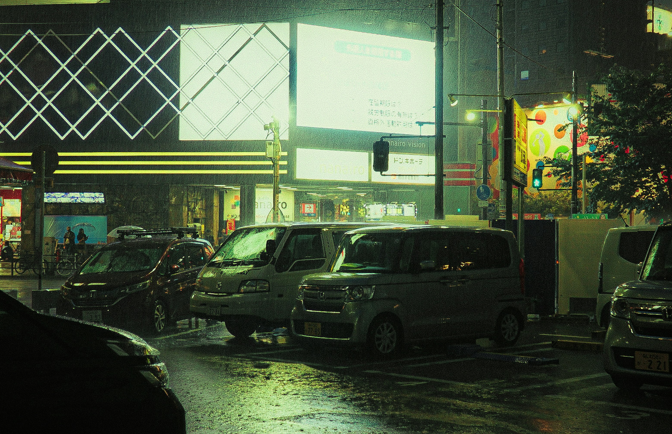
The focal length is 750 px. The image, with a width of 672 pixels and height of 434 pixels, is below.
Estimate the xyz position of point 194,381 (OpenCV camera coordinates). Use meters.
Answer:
(-1.77, 2.05, 9.36)

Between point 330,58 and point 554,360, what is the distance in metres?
29.3

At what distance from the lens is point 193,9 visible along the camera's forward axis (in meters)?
38.5

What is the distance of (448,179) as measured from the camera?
64.7 m

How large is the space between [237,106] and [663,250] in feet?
101

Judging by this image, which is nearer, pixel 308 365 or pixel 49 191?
pixel 308 365

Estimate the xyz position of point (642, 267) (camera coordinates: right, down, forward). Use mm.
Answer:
(3779, 619, 9305)

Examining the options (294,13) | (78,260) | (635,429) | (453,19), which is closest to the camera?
(635,429)

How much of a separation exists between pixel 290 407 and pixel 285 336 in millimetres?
6422

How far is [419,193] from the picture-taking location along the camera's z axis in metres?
59.4

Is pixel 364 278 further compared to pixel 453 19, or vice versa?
pixel 453 19

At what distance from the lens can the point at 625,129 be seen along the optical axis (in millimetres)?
26605

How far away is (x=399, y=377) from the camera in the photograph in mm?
9751

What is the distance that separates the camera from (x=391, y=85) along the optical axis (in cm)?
3959

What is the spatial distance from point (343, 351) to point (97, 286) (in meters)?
4.95

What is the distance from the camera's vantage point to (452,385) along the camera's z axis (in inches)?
362

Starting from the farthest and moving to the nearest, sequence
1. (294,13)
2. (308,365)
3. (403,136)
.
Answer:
(294,13) > (403,136) > (308,365)

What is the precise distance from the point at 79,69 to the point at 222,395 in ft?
112

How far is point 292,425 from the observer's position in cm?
708

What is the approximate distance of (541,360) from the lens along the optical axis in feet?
35.1

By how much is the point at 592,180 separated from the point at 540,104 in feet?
130

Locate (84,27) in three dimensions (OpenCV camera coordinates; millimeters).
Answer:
(-13031, -9830, 38962)
